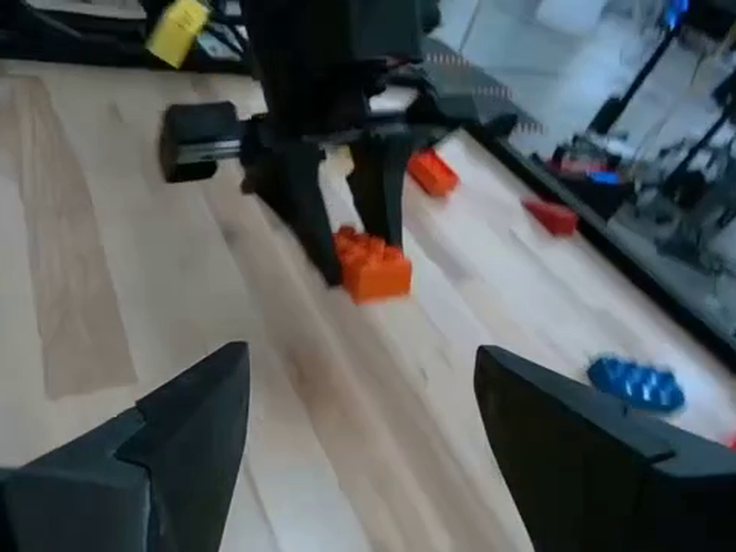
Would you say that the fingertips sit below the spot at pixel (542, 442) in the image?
No.
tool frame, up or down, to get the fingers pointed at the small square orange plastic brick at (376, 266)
Move down.
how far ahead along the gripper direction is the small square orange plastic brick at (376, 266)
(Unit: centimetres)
It's 15.1 cm.
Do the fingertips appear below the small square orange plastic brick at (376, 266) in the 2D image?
Yes.
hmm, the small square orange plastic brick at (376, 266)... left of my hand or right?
Looks like right.
